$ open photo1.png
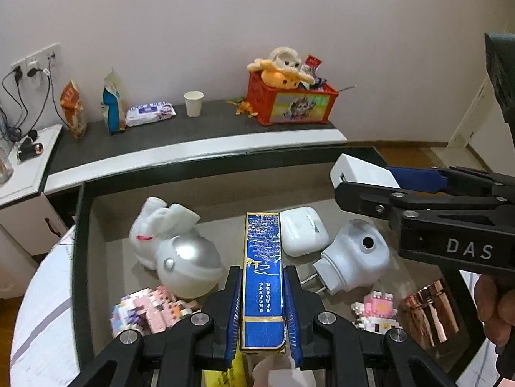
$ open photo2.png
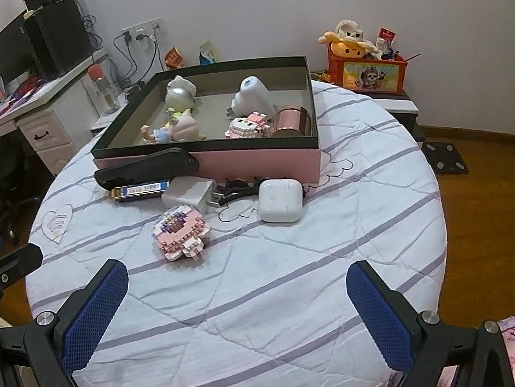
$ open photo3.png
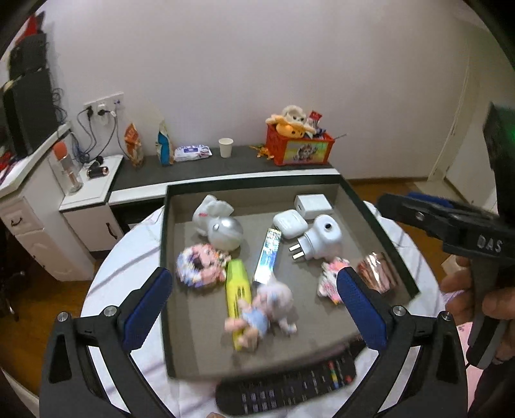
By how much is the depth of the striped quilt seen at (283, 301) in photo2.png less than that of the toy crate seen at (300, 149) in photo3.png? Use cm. 76.0 cm
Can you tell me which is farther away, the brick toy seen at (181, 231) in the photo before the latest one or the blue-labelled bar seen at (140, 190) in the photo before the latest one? the blue-labelled bar
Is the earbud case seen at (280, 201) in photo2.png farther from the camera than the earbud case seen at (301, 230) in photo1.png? yep
